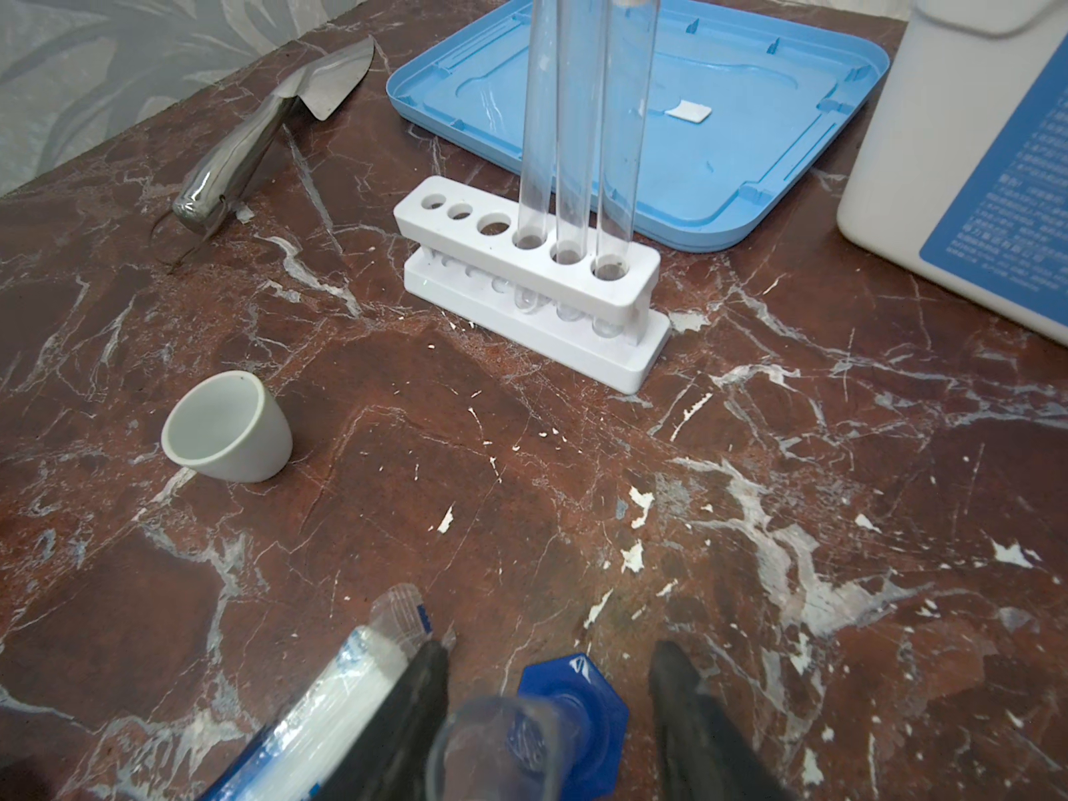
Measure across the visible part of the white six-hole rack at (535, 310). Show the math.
Actual size ~ 15.6 cm
Opposite edges: (395, 207), (667, 334)
Apparent size = sqrt((667 - 395)**2 + (334 - 207)**2) = 300 px
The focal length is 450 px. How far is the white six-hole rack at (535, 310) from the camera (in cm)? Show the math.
Depth = focal length * actual size / apparent size = 450 * 15.6 / 300 = 23.4 cm
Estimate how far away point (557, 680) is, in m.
0.163
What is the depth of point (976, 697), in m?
0.152
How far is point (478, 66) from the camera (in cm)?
40.7
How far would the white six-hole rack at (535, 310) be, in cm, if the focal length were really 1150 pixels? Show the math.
Depth = focal length * actual size / apparent size = 1150 * 15.6 / 300 = 59.8 cm
